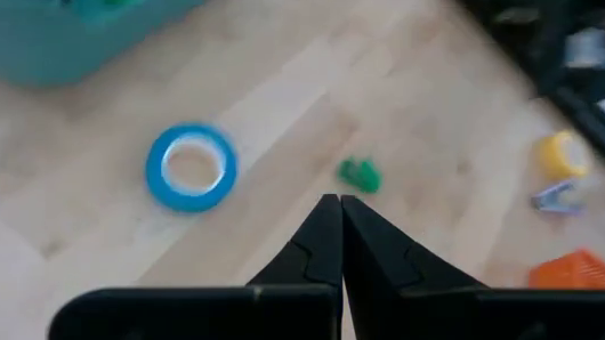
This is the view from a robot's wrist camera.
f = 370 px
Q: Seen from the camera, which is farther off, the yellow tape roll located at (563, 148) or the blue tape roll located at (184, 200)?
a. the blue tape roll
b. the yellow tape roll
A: b
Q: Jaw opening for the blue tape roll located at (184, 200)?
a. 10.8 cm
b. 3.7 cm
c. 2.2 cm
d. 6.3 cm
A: d
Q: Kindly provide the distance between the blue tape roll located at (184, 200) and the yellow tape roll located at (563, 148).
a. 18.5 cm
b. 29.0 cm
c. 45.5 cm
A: c
